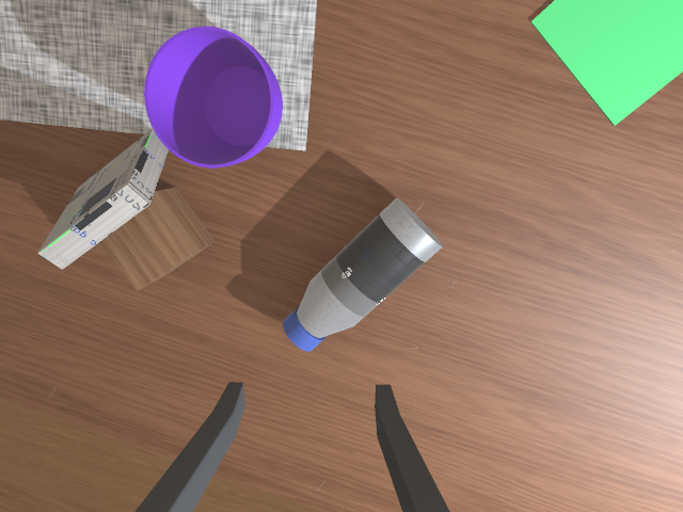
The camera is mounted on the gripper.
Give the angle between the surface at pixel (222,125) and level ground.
approx. 0°
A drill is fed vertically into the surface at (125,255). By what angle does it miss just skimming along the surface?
approx. 90°
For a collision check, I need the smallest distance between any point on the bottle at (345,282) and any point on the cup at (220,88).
approx. 8.3cm
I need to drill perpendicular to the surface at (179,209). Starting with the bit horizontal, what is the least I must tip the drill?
approx. 0°
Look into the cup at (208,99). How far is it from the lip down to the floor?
approx. 5.7cm
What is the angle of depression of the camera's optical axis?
approx. 75°
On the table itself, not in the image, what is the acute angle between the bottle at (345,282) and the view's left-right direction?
approx. 45°
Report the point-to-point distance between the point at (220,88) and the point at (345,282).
approx. 15.8cm
